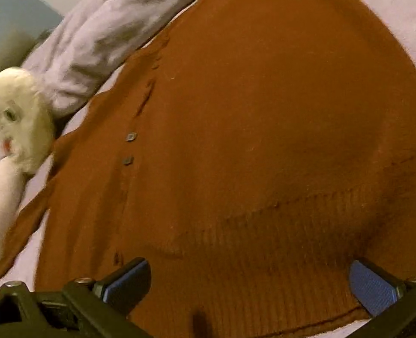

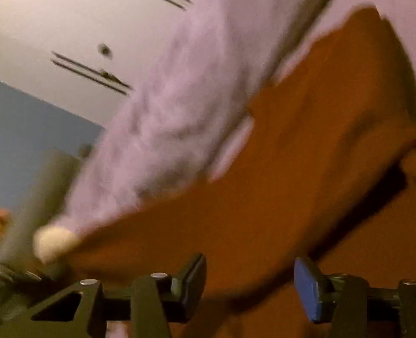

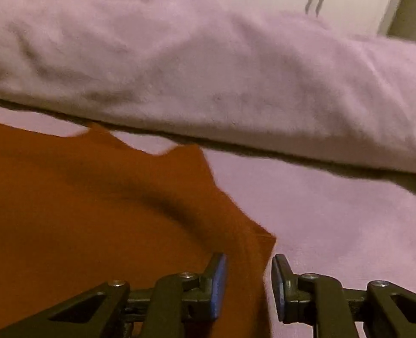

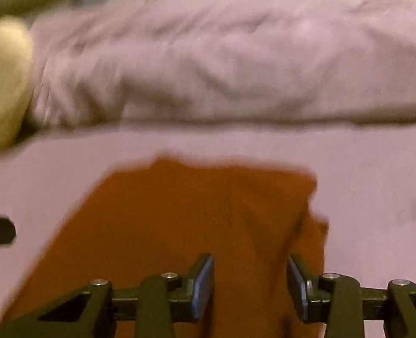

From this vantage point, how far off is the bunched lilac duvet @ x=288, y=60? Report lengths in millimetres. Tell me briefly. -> The camera is 432 millimeters from the bunched lilac duvet @ x=288, y=60.
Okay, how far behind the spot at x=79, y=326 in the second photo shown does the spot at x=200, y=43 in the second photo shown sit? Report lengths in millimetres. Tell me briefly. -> by 363 millimeters
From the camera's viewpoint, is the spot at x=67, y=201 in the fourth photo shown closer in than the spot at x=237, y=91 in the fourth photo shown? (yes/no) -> yes
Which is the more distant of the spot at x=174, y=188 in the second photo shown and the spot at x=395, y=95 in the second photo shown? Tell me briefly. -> Looks like the spot at x=174, y=188 in the second photo shown.
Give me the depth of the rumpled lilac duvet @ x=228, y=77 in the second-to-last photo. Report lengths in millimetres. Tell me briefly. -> The depth is 322 millimeters.
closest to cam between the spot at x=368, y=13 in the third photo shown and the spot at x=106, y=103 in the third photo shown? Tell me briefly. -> The spot at x=106, y=103 in the third photo shown sits closer.
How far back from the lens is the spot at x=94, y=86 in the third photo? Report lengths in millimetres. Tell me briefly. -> Somewhere near 311 millimeters.
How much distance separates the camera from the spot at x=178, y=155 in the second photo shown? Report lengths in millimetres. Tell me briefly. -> Depth: 483 millimeters.
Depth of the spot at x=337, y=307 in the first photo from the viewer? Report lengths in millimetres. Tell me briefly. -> 114 millimeters or so.
